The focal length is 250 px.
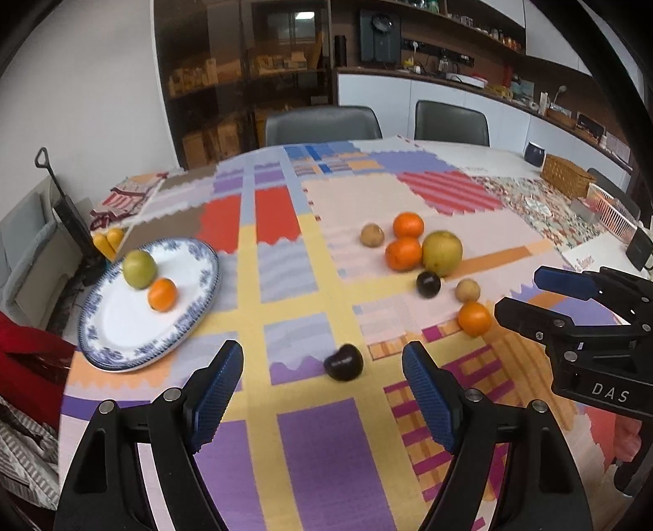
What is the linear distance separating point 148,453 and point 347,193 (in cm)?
44.0

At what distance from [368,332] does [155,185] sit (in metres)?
1.393

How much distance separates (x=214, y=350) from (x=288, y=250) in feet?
0.496

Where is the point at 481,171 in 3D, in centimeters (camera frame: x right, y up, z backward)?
(40.8, 25.3, -54.4)

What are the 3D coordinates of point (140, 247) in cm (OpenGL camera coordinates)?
(-28.4, 3.1, -31.2)

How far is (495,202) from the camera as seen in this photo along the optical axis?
0.409 metres

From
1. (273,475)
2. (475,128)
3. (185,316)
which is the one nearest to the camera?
(273,475)

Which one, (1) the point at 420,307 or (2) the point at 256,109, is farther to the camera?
(2) the point at 256,109

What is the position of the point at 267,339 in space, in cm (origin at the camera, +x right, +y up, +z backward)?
(-5.3, -6.6, -21.6)

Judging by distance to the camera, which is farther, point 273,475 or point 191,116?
point 191,116

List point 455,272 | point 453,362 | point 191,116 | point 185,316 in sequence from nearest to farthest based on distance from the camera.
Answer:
point 453,362, point 185,316, point 455,272, point 191,116

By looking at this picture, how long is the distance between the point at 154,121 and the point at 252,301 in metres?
1.568

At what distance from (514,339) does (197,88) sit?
4.710 feet

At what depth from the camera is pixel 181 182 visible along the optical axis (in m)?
0.529

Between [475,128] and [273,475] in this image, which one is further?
[475,128]

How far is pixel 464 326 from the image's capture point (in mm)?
205

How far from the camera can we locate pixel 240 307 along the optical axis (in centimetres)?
24.3

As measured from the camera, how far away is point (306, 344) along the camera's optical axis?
21.2 cm

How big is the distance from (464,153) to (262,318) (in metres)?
0.763

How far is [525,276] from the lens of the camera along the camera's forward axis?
0.865ft

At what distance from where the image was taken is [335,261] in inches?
11.36

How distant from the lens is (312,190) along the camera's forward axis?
430 millimetres

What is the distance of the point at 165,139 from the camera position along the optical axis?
1.188 meters
